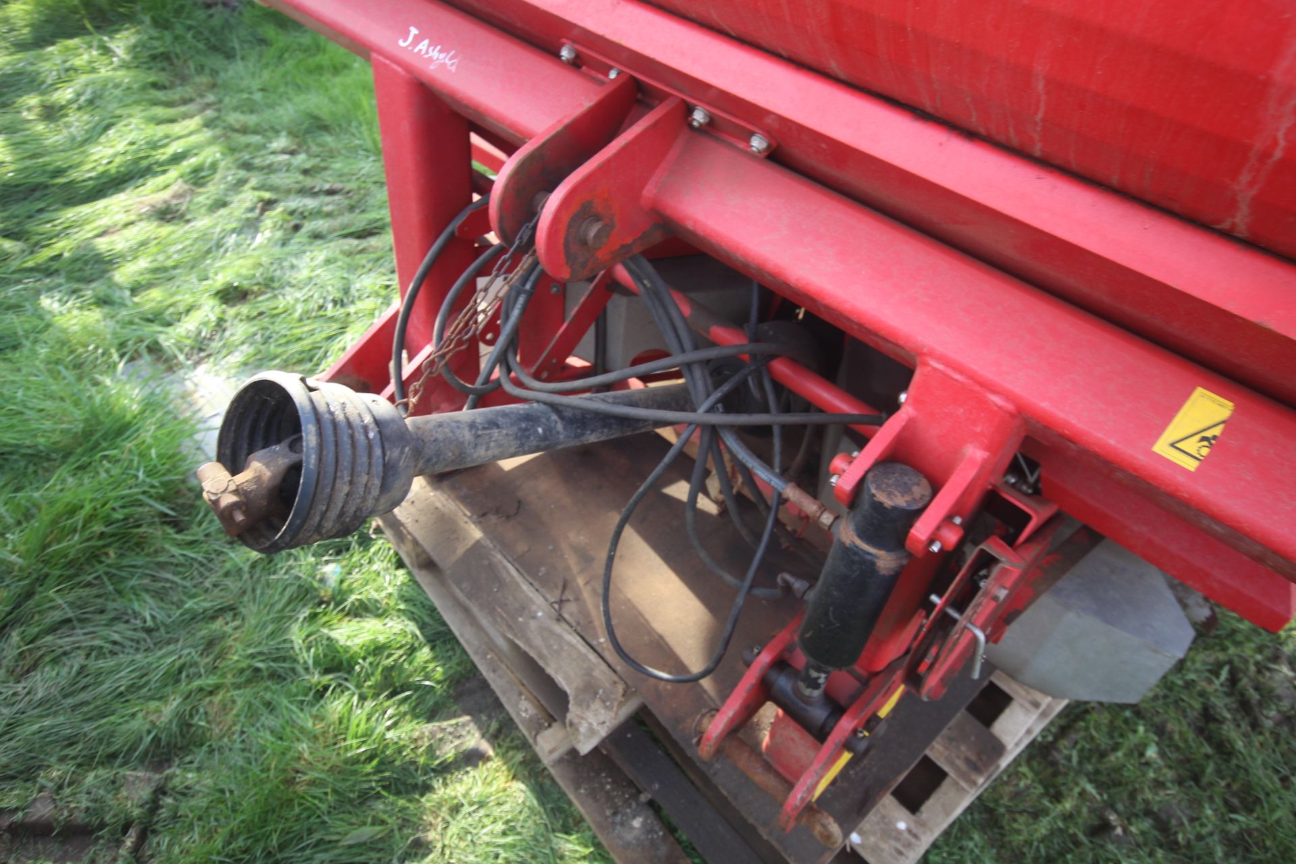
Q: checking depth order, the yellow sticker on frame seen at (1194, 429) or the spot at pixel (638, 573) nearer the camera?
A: yellow sticker on frame seen at (1194, 429)
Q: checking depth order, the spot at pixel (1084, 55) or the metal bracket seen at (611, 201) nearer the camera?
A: spot at pixel (1084, 55)
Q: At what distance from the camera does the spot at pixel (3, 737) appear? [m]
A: 1.748
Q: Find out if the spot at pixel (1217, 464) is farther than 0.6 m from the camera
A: yes
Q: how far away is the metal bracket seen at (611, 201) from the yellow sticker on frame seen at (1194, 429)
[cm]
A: 74.7
